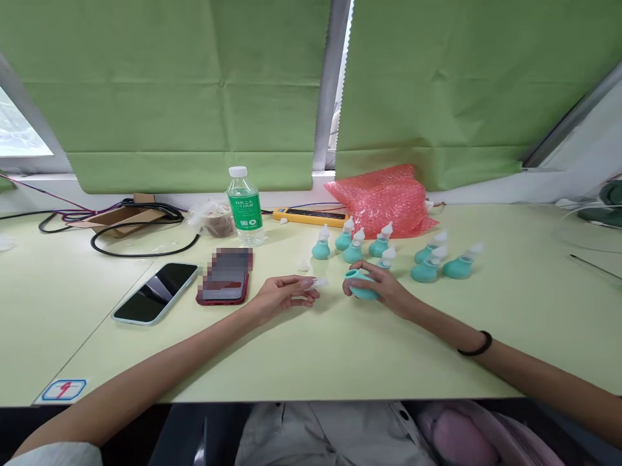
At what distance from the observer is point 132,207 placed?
21.90 inches

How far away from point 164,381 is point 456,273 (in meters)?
0.490

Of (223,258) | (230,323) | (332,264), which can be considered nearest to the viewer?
(230,323)

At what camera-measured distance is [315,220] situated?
55.8cm

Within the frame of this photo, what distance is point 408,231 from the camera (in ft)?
1.821

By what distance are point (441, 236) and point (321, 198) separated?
367 millimetres

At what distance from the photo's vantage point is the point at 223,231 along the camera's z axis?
478mm

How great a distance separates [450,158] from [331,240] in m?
0.486

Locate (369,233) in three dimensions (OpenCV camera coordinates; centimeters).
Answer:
(13.8, 0.0, 53.1)

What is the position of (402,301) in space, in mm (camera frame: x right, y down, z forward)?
(109, 110, 272)

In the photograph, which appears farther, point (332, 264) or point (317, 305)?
point (332, 264)

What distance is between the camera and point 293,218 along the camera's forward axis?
0.578 meters

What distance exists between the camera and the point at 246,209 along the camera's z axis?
0.393m

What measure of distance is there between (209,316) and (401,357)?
27.1 centimetres

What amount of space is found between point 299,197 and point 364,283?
481 millimetres

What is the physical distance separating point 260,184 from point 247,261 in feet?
1.083

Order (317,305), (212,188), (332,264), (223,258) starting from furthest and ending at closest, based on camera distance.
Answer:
(212,188) → (332,264) → (223,258) → (317,305)

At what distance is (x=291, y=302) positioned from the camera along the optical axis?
313 mm

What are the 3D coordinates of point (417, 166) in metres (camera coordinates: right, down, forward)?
(0.298, -0.252, 0.647)

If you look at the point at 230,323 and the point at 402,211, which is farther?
the point at 402,211

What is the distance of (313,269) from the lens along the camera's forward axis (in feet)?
1.371

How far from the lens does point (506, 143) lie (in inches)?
28.02

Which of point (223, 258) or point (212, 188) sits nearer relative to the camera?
point (223, 258)
